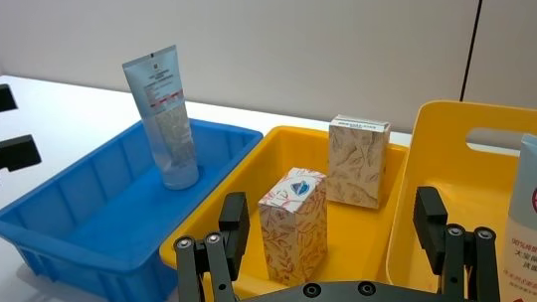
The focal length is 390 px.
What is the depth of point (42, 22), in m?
0.764
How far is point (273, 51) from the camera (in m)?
0.641
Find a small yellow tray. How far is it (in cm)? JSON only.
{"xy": [357, 230], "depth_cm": 44.1}
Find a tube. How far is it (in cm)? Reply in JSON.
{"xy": [151, 75], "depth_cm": 43.4}
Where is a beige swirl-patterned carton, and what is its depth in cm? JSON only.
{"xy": [292, 211], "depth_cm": 31.7}
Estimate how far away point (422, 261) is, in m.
0.407
